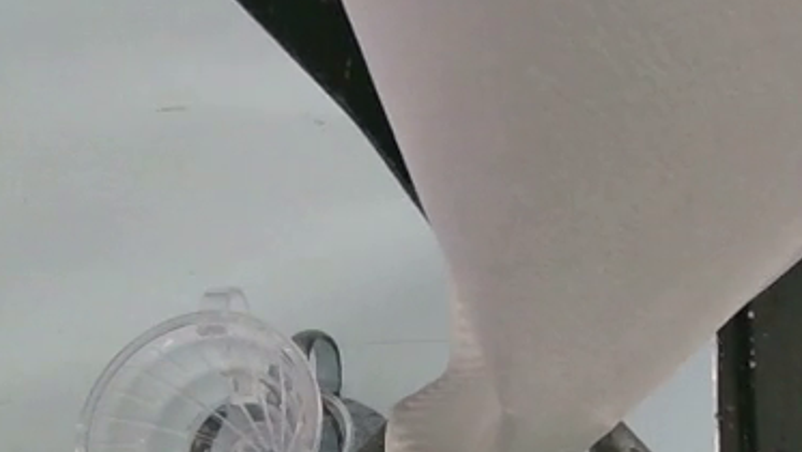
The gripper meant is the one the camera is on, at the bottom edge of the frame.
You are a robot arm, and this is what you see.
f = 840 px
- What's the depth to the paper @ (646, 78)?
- Approximately 9.3 cm.
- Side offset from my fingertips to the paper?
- Should be 1.7 cm right.
